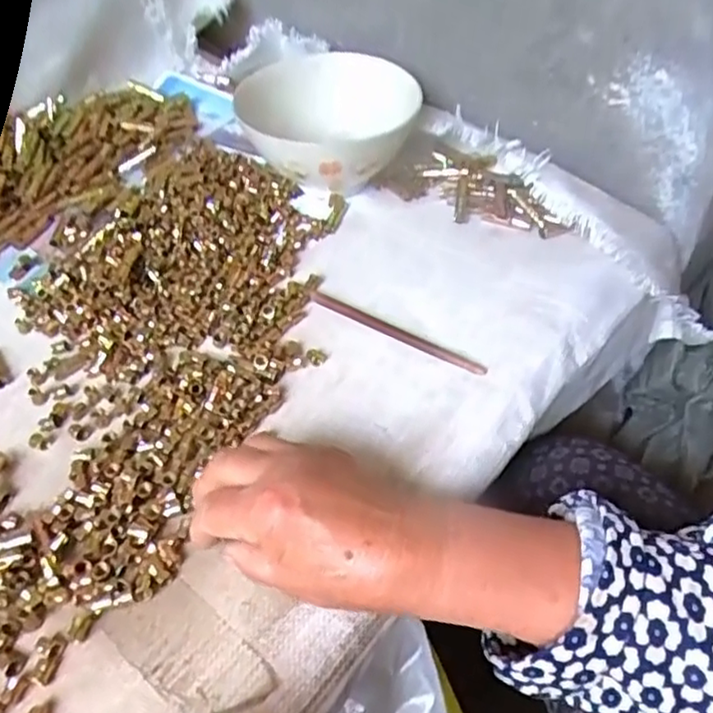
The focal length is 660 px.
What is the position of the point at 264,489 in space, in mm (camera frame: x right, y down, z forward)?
(-42, 61, 302)

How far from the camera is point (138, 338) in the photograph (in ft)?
1.514

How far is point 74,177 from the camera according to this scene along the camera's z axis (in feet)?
1.945

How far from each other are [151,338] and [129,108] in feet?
0.983

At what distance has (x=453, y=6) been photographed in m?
0.491

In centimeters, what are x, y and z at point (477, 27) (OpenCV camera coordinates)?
(9.2, -24.9, 49.7)

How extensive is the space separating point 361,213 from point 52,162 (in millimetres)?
293

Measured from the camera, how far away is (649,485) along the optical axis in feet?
1.254

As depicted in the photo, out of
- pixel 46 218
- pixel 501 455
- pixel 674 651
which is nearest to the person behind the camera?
pixel 674 651

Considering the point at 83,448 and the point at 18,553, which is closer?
the point at 18,553

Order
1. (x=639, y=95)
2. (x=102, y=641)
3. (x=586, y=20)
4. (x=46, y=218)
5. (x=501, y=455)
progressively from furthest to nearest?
1. (x=46, y=218)
2. (x=639, y=95)
3. (x=586, y=20)
4. (x=501, y=455)
5. (x=102, y=641)

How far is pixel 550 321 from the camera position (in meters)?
0.438

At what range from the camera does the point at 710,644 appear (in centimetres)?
28.0

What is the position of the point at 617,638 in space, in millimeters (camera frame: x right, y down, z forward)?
(112, 121, 281)

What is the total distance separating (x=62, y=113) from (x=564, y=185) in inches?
18.31

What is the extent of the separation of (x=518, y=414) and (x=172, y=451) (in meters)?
0.211

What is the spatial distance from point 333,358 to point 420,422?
0.081m

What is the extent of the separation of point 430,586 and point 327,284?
0.853 feet

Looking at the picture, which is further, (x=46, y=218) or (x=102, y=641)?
(x=46, y=218)

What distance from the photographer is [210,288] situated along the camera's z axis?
0.485m

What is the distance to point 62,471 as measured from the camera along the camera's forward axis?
39.2 centimetres

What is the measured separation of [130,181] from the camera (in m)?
0.609
